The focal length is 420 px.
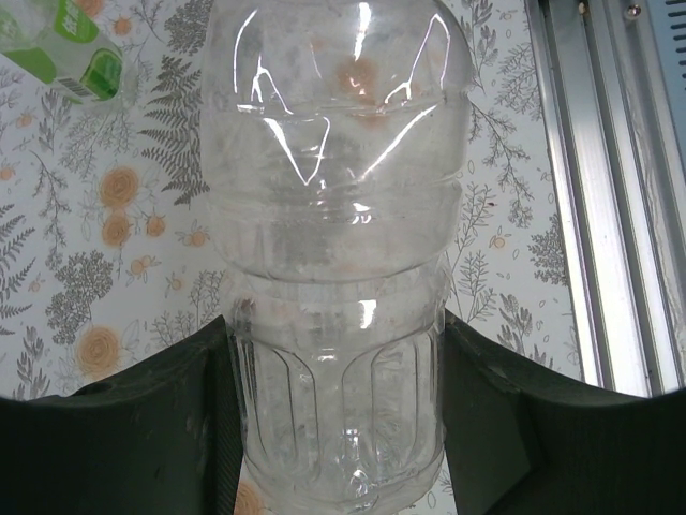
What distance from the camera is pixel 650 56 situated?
0.32 metres

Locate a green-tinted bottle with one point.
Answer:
(80, 54)

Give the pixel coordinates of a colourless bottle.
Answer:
[338, 215]

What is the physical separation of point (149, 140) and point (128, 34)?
0.407ft

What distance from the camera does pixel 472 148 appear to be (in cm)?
33.4

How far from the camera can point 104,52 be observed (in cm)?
35.6

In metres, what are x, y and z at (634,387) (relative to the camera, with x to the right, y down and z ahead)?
(0.200, 0.088, 0.282)

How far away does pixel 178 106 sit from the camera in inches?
15.38

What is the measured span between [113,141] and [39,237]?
113 millimetres

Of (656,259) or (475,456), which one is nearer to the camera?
(475,456)

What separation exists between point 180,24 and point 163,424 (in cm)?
44.3

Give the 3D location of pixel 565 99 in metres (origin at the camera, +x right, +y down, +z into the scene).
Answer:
(0.180, -0.126, 0.330)

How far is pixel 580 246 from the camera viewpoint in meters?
0.31

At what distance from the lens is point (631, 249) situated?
0.982ft

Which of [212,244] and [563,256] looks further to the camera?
[212,244]

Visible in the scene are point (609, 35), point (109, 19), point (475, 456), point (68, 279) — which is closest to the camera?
point (475, 456)

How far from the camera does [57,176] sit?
399mm

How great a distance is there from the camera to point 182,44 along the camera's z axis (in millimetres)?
405

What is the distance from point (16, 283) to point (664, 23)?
0.59 meters
